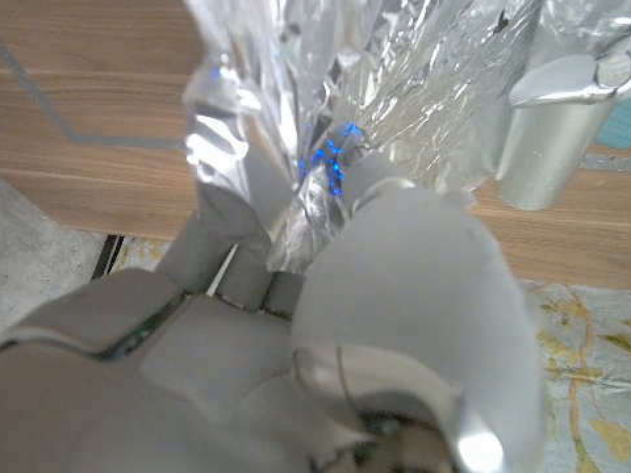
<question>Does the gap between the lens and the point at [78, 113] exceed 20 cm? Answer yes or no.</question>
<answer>yes</answer>
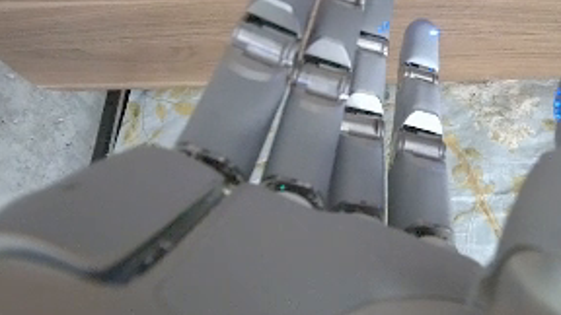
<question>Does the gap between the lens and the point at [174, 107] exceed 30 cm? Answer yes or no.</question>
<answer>yes</answer>
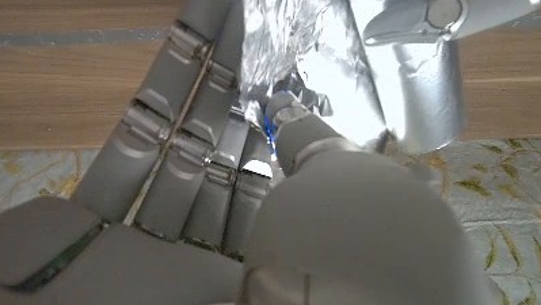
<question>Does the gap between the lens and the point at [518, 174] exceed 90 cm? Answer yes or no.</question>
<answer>no</answer>
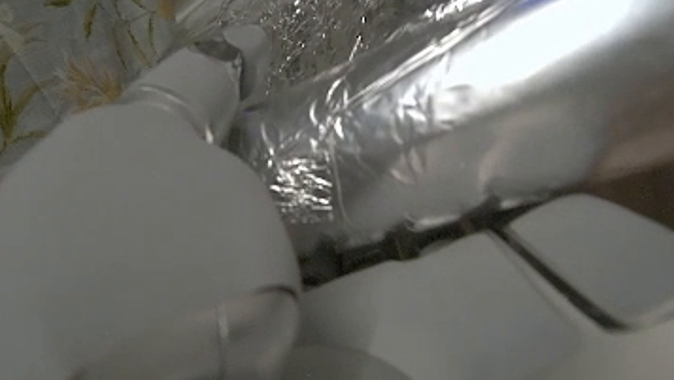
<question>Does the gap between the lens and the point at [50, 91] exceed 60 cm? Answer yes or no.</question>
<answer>no</answer>
